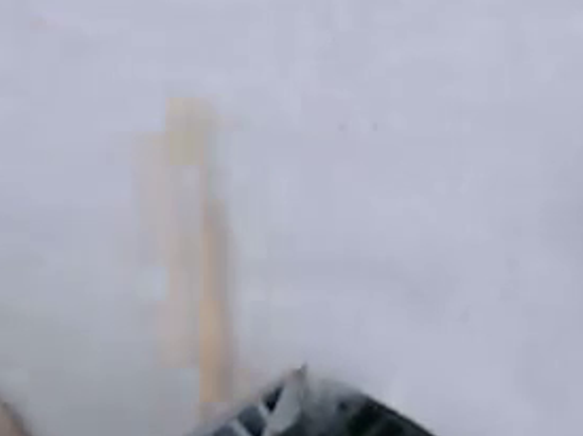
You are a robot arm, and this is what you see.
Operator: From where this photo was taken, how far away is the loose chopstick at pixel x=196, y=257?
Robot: Around 0.173 m.
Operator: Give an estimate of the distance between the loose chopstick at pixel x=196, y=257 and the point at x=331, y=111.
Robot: Around 0.036 m.
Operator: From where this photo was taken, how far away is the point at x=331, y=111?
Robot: Around 0.162 m.
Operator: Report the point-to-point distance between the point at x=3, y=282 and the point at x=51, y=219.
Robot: Around 0.017 m.
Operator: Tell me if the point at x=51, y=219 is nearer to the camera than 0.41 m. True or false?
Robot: True.
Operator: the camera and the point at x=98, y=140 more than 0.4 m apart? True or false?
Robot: False.
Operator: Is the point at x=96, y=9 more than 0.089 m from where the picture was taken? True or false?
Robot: True.
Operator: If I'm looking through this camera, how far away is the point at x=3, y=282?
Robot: Around 0.182 m.
